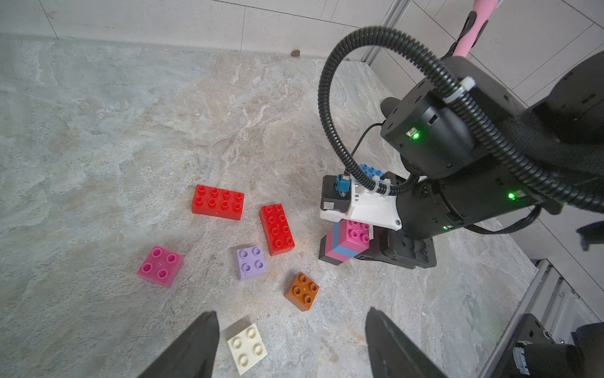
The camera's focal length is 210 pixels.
The lilac brick at 250,262 less wide than 0.04 m? Answer yes or no. Yes
Jaw opening for the pink brick at 159,266, in metres? 0.034 m
Does the orange-brown brick at 301,290 stretch wider than 0.06 m? Answer yes or no. No
Next: the pink brick at 159,266 or the marble worktop, which is closer to the camera? The pink brick
Tell me if the red brick at 277,229 would slide into a 0.02 m opening without touching the sides. Answer yes or no. No
From the camera, how far is the cream brick at 247,347, in metres? 0.211 m
